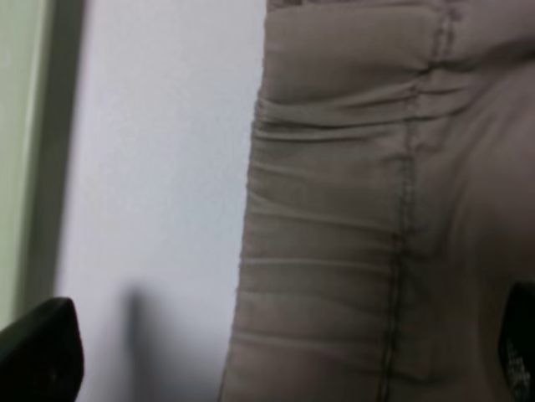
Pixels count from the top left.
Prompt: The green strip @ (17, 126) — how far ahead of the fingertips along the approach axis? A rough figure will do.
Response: ~3 centimeters

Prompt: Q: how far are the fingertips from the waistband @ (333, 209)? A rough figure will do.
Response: ~3 centimeters

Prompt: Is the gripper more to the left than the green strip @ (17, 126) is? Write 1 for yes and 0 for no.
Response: 0

